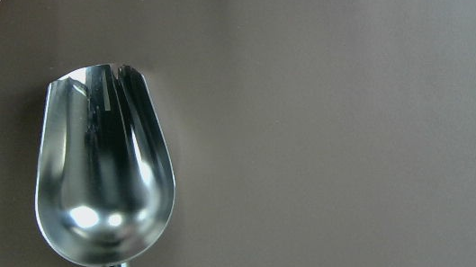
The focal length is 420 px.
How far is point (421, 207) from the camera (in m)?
0.375
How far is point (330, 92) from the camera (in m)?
0.360
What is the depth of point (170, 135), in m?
0.344
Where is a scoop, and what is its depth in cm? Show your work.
Pixel: (104, 161)
Edge pixels: (36, 184), (175, 184)
Span in pixels = 175 - 36 = 139 px
Real span: about 9.7 cm
Depth = focal length * real span / span in pixels = 420 * 9.7 / 139 = 29.3 cm
